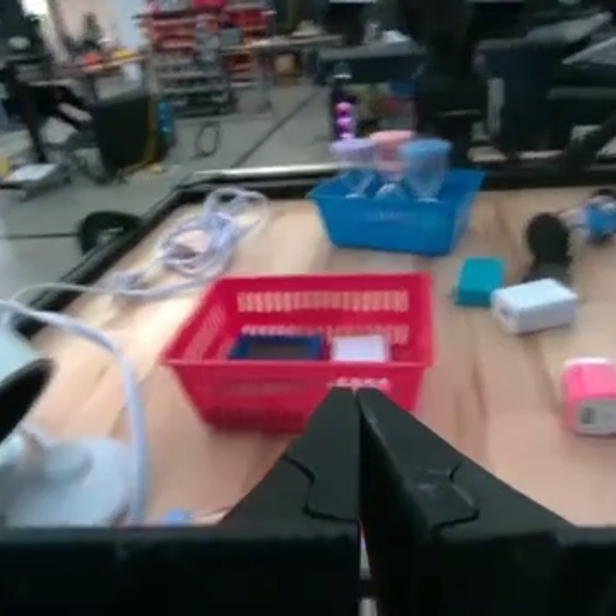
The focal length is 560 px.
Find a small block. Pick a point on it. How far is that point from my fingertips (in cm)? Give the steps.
Where the fingertips would meet: at (361, 410), depth ≈ 11.0 cm
Small block: at (481, 276), depth ≈ 45.2 cm
Forward = object depth - fingertip depth = 45.2 - 11.0 = 34.2 cm
Right of the fingertips ≈ 13.0 cm
Down from the fingertips ≈ -4.9 cm
Distance = √(forward² + right² + down²) = √(34.2² + 13.0² + (-4.9)²) = 36.9 cm
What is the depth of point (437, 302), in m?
0.45
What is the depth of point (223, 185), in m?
0.78
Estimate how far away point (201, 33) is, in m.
4.90
